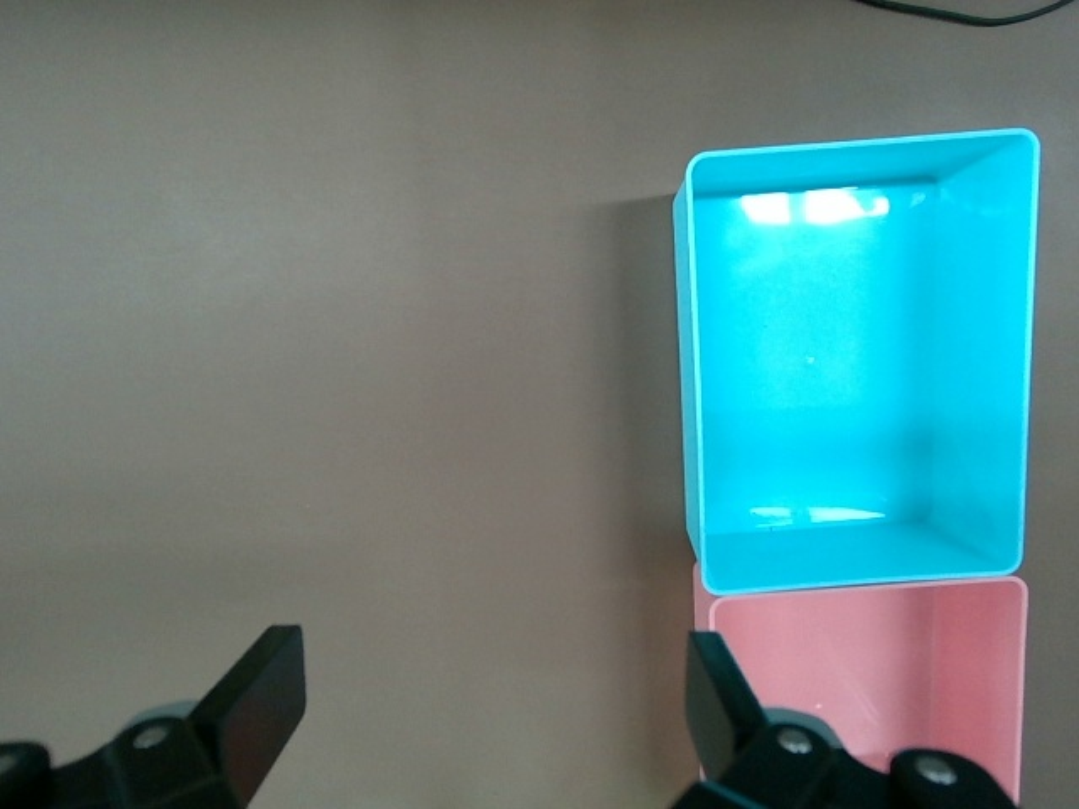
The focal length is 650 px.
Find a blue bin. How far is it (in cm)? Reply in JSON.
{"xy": [855, 277], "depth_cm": 55.3}
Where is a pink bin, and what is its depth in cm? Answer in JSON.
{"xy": [901, 664], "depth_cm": 60.2}
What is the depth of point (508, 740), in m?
0.62
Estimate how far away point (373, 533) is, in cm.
58.9
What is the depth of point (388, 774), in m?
0.63
